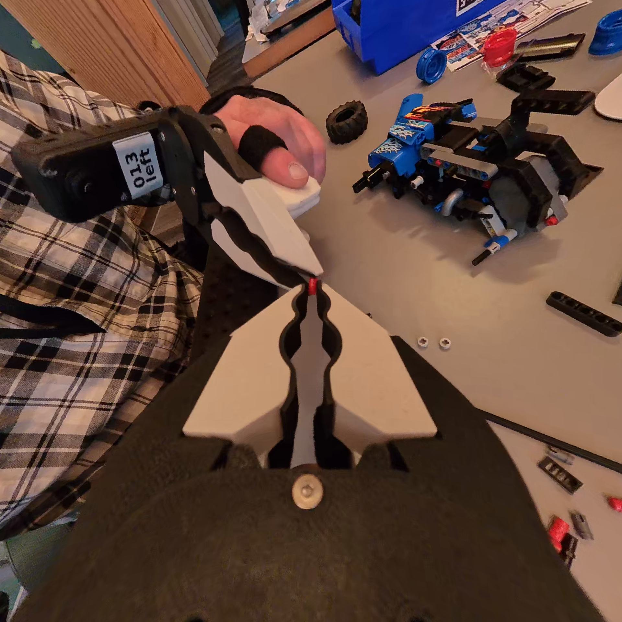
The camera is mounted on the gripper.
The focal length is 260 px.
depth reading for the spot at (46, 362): 20.5 centimeters
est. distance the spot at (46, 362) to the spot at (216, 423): 23.2 centimeters
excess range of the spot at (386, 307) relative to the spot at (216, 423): 16.3 centimeters
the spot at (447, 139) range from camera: 20.6 centimeters
